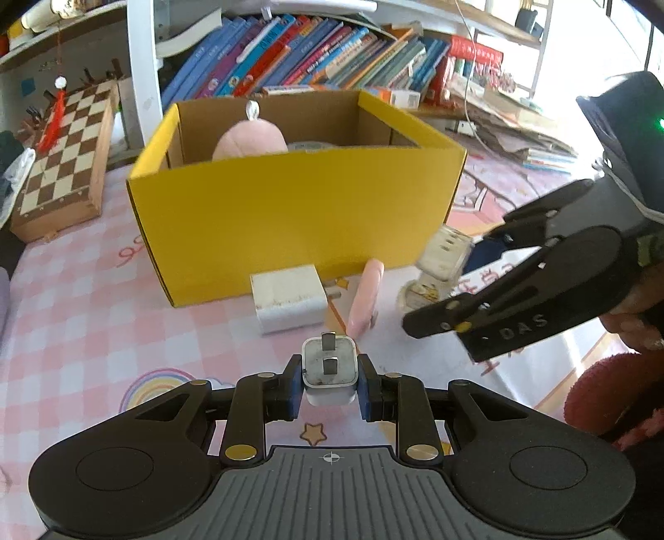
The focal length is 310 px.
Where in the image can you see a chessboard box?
(67, 162)

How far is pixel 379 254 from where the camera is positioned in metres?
0.259

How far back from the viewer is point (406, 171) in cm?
20.3

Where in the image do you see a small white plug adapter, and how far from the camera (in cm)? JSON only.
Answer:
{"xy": [329, 374], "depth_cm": 13.2}

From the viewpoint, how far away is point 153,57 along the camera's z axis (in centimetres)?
31.2

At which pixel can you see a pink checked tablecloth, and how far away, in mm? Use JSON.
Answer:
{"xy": [83, 299], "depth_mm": 224}

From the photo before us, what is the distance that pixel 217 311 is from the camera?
232 millimetres

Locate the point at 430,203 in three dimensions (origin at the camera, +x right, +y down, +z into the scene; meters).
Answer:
(0.079, -0.067, 0.234)

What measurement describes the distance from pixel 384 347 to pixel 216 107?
1.040ft

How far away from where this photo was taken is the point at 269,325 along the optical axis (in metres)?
0.214

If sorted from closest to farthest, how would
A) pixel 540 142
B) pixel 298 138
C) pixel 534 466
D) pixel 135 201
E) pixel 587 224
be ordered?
pixel 534 466 < pixel 587 224 < pixel 135 201 < pixel 298 138 < pixel 540 142

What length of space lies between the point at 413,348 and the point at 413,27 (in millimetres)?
771

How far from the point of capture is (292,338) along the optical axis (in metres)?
0.222

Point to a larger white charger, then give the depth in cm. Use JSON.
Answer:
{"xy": [288, 297], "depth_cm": 21.4}

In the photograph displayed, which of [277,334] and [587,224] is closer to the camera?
[587,224]

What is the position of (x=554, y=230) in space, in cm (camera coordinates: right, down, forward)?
(11.8, -3.0, 13.2)

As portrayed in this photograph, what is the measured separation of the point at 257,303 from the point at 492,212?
1.118 feet

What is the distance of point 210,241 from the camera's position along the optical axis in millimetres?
196

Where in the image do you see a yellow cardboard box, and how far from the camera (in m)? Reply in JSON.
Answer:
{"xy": [290, 216], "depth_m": 0.203}

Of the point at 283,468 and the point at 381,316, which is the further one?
the point at 381,316

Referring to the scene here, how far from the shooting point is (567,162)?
555 millimetres

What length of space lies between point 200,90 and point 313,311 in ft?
1.646
